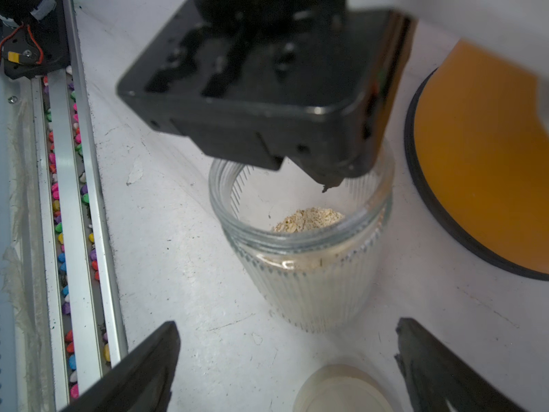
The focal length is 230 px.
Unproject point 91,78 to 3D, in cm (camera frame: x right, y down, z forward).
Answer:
(-22.0, -14.3, 28.7)

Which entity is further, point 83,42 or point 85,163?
point 83,42

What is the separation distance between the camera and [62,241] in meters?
0.248

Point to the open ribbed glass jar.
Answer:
(309,277)

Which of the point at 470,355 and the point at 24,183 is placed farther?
the point at 24,183

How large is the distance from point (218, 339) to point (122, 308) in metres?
0.093

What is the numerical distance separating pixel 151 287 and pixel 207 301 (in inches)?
2.17

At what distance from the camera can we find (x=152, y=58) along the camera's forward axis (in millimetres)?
65

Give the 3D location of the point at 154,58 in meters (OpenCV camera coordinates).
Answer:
(-0.033, -0.038, 0.065)

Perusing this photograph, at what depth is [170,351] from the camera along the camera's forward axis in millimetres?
93

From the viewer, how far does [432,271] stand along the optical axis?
0.668 feet

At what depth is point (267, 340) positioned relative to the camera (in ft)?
0.665

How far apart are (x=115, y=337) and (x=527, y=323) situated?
0.359 metres

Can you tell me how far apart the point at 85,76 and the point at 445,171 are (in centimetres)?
40.4

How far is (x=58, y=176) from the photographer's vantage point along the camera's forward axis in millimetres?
262

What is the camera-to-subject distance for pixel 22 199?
0.841 feet

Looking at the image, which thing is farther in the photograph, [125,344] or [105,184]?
[105,184]

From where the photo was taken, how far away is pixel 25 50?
0.953 feet

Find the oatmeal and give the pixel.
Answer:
[307,219]
